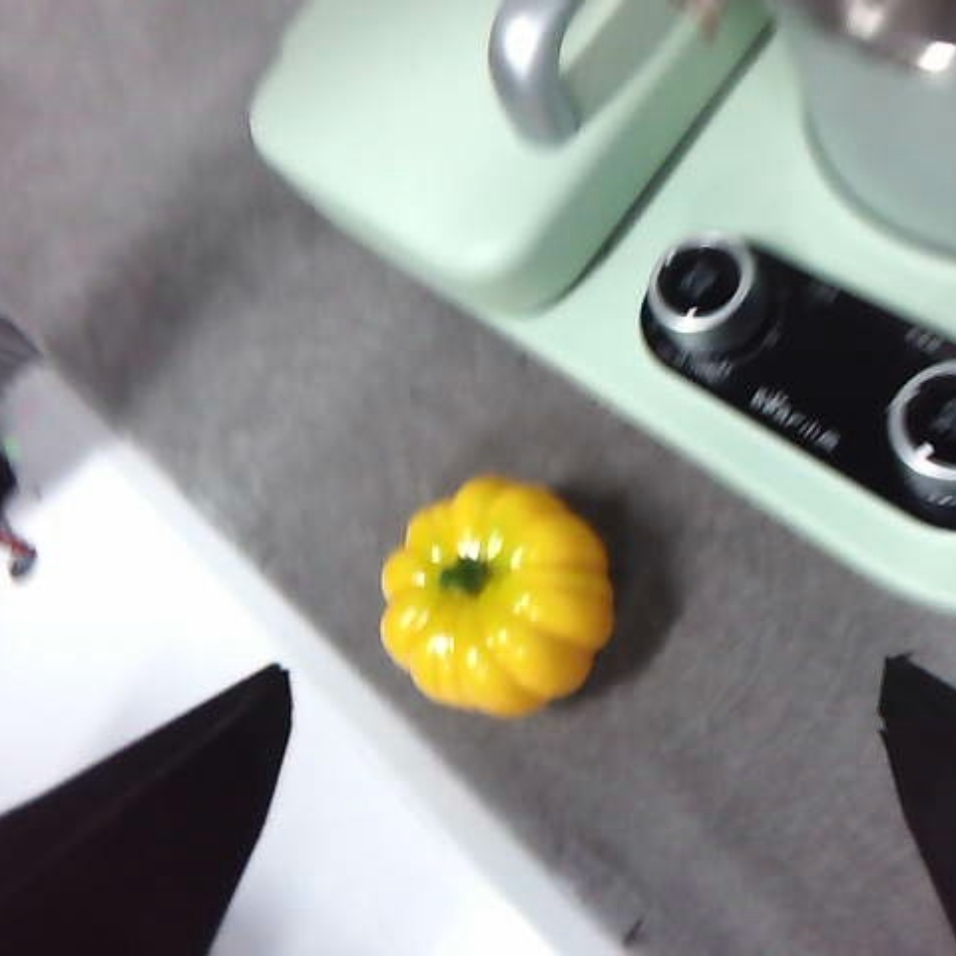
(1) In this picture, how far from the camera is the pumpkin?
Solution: around 0.293m
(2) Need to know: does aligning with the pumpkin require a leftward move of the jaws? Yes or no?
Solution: yes
